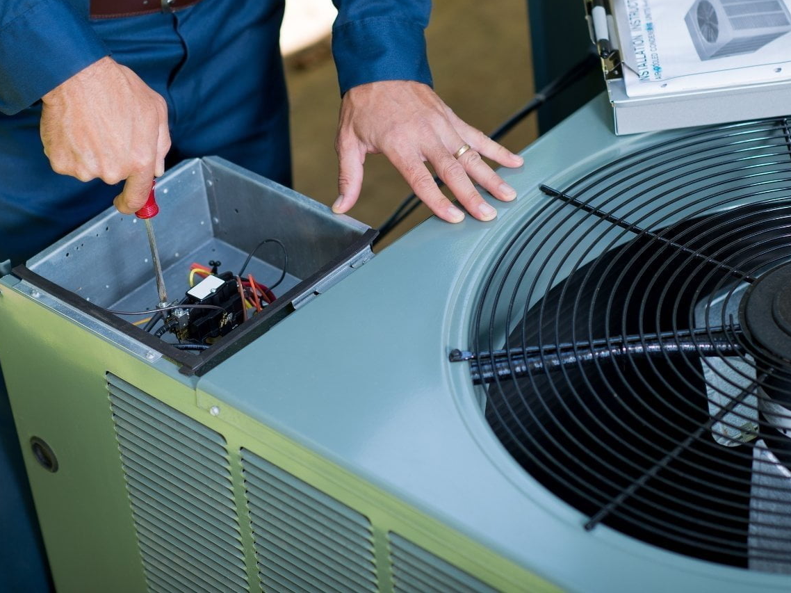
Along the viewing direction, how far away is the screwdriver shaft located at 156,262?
Close to 1.72 meters.
